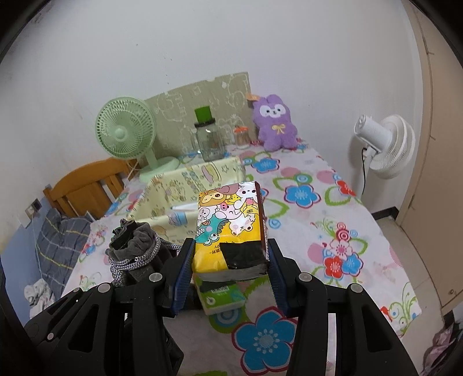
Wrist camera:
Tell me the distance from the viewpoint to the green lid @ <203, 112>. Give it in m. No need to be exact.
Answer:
0.51 m.
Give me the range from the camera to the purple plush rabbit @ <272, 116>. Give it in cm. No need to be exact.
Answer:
53 cm.
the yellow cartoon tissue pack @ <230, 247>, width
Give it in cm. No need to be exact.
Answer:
5 cm.
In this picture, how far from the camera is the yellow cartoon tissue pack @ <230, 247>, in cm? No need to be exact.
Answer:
10 cm.
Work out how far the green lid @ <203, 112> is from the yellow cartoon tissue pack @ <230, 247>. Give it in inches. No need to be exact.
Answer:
20 in.
